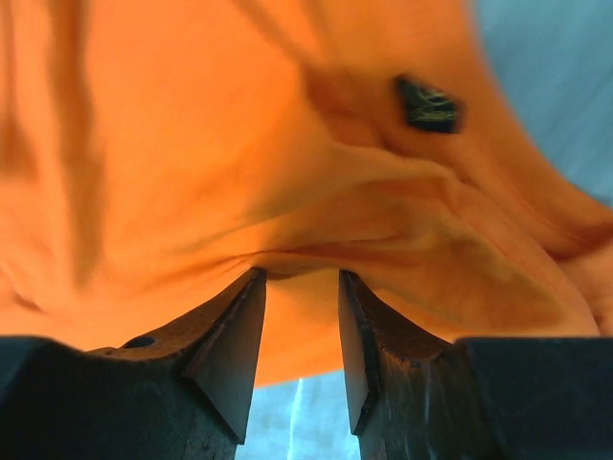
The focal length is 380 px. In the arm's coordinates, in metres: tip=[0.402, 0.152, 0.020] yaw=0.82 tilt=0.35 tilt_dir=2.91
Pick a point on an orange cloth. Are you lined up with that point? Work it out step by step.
Orange cloth: pixel (190, 144)
Spot straight below the gripper: (302, 270)
Gap right in the image: about -0.041 m
Gap up in the image: about 0.049 m
Image right, in the arm's axes = (cos(yaw), sin(yaw)) = (cos(0.82), sin(0.82)) = (0.682, 0.731)
Image up, in the arm's axes = (-sin(yaw), cos(yaw)) = (-0.731, 0.682)
Move = gap right * image right + gap up * image up = -0.041 * (0.682, 0.731) + 0.049 * (-0.731, 0.682) = (-0.064, 0.003) m
New position = tip + move = (0.402, 0.152) + (-0.064, 0.003) = (0.338, 0.155) m
Distance to move = sqrt((-0.064)^2 + 0.003^2) = 0.064 m
Lined up (within 0.02 m)? 0.064 >= 0.02, so no
